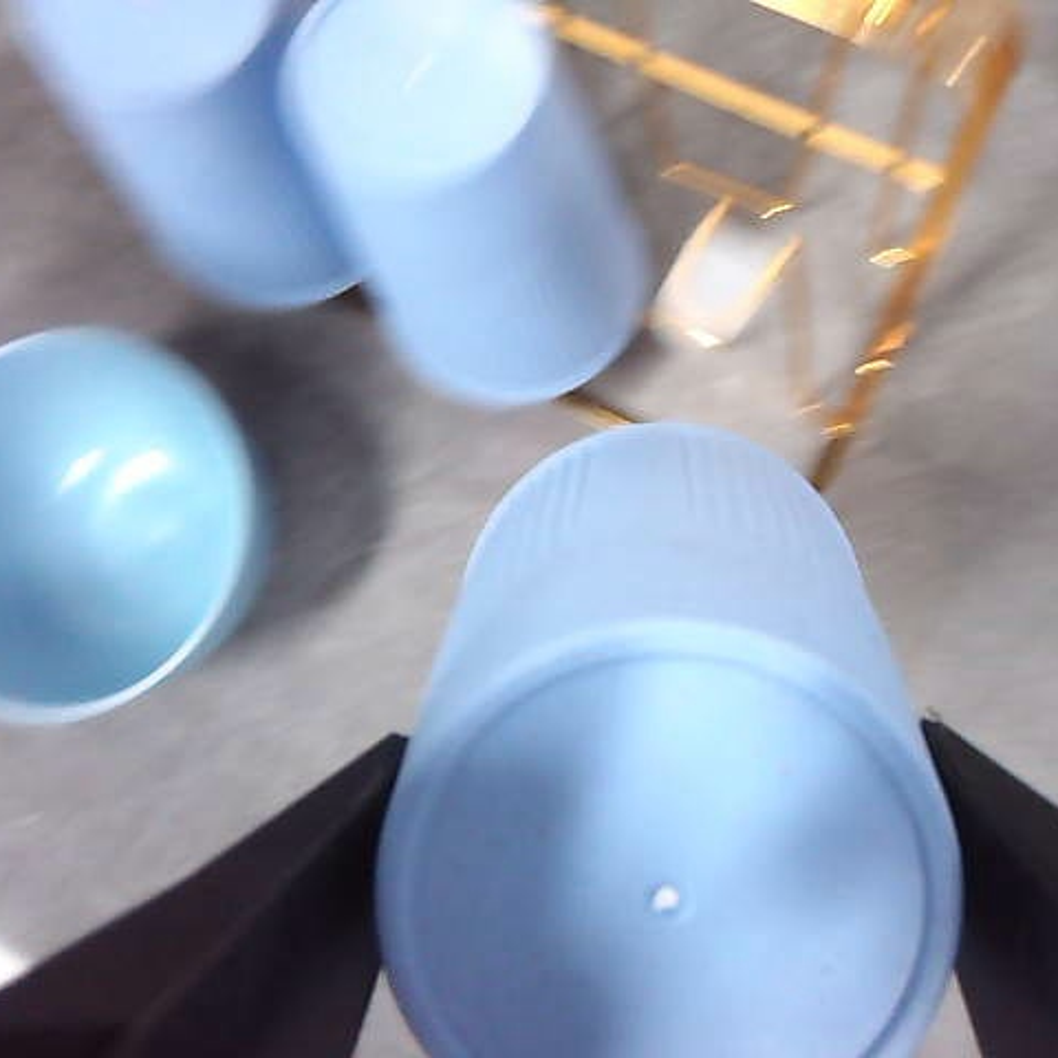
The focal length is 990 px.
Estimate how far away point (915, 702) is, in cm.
32.6
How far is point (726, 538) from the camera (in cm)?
10.4
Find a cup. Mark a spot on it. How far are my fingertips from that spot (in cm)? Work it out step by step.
Where the fingertips would meet: at (669, 764), depth ≈ 12.3 cm
Cup: at (671, 838), depth ≈ 9.0 cm
Ahead = object depth − fingertip depth = 9.0 − 12.3 = -3.3 cm
Right of the fingertips ≈ 0.0 cm
Down from the fingertips ≈ -0.1 cm
Total distance = √(ahead² + right² + down²) = √((-3.3)² + 0.0² + (-0.1)²) = 3.3 cm
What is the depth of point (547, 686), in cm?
8.8
